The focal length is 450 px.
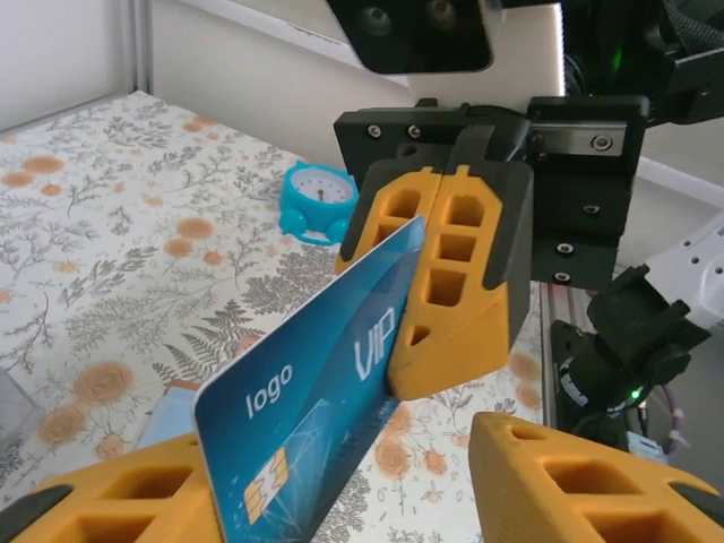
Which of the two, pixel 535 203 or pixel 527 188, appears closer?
pixel 527 188

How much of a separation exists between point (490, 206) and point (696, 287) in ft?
1.116

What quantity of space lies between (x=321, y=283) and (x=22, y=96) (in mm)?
519

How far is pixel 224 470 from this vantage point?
6.3cm

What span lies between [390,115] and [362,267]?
8.7cm

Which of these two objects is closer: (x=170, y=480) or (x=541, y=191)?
(x=170, y=480)

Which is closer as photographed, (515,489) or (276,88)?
(515,489)

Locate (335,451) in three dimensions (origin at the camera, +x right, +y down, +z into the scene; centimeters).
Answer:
(-0.5, 3.9, 9.5)

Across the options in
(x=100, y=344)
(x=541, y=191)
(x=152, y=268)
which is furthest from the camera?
(x=152, y=268)

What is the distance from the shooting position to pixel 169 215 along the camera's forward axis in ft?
1.706

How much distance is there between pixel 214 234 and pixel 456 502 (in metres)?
0.373

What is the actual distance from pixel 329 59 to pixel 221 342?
0.524 m

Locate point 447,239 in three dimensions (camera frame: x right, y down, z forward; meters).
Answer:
(0.025, -0.009, 0.124)

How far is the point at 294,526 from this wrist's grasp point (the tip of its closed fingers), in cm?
2.2

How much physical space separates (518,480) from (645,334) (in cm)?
38.6

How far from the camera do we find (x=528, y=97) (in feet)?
0.478

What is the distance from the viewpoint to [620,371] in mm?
417

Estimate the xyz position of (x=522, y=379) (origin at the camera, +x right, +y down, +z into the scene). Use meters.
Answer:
(0.176, 0.115, 0.475)

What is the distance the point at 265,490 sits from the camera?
0.074m

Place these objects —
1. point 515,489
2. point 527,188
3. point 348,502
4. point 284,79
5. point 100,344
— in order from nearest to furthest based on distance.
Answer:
point 515,489, point 527,188, point 348,502, point 100,344, point 284,79

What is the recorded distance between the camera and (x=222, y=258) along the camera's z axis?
491 millimetres

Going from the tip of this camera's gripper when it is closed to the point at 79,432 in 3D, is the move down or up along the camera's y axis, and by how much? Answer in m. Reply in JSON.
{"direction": "down", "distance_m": 0.081}

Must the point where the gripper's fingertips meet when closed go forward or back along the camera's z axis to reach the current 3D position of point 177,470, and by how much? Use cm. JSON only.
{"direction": "back", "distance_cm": 2.2}

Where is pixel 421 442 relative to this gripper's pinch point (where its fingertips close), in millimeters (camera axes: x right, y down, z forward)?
(54, 113, 291)

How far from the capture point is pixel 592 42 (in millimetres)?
183

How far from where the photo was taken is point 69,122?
61.0 cm

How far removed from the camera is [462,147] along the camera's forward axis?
136 mm
